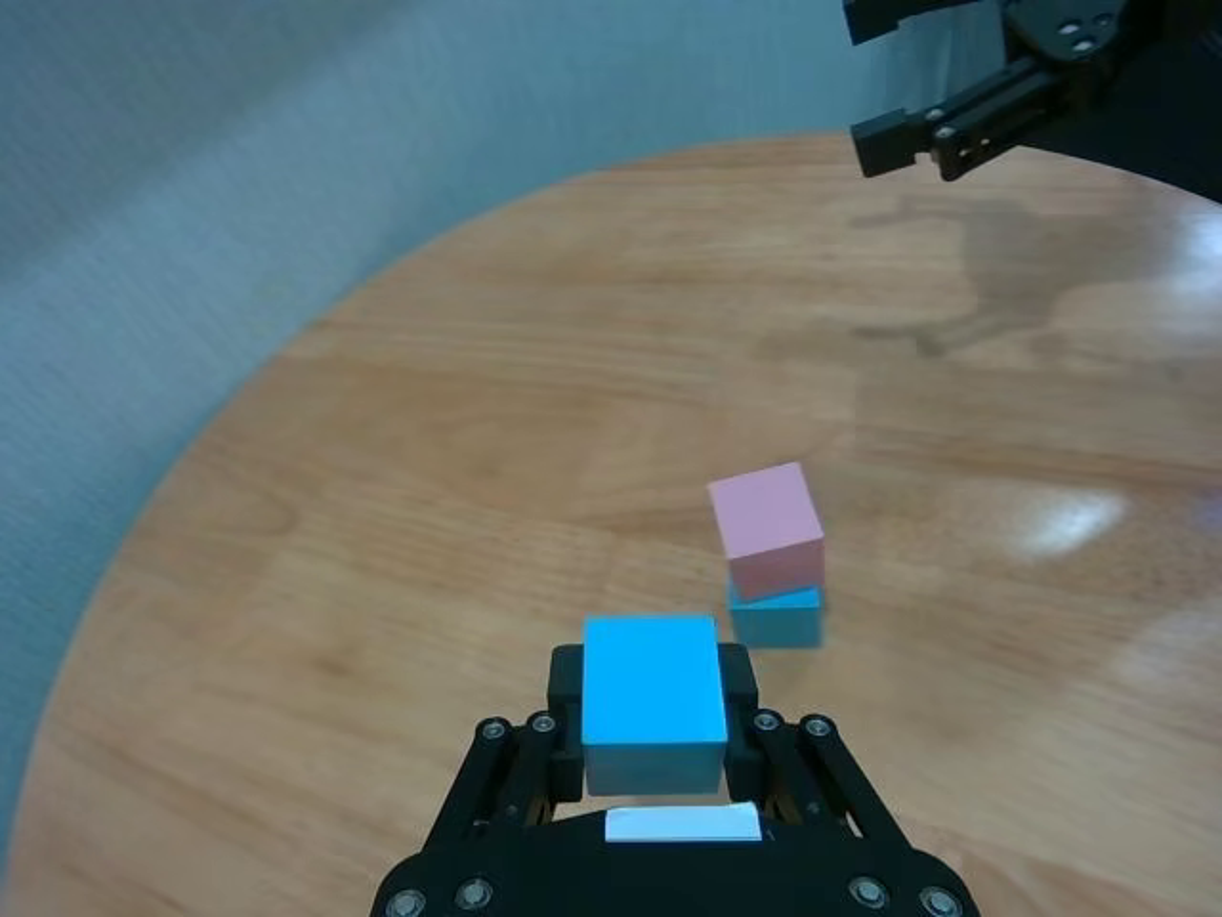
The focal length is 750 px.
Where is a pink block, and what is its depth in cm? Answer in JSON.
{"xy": [766, 514], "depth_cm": 23.4}
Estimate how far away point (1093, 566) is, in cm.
25.7
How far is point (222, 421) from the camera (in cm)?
44.2
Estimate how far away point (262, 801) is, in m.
0.28
